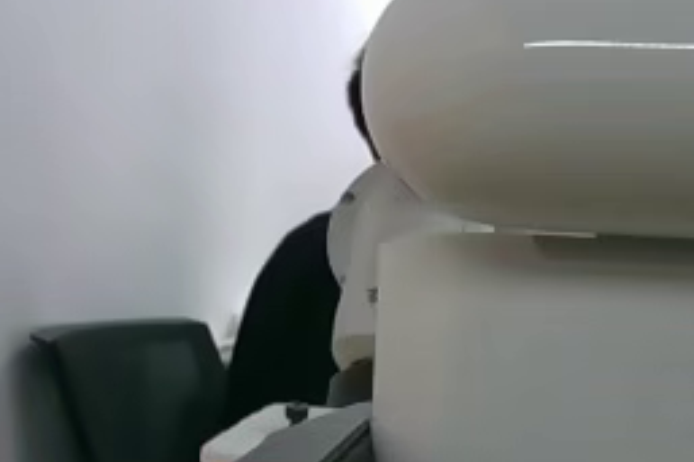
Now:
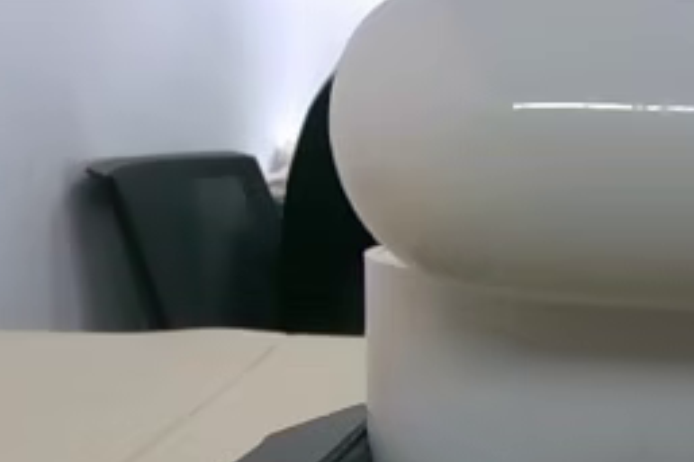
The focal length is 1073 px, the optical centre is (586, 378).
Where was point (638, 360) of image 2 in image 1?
moved
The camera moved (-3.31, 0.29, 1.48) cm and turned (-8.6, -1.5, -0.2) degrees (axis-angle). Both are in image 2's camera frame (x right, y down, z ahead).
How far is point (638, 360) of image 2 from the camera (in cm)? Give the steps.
Match in image 1: it moved, so can't triangulate
Depth by eye ≈ 8.1 cm
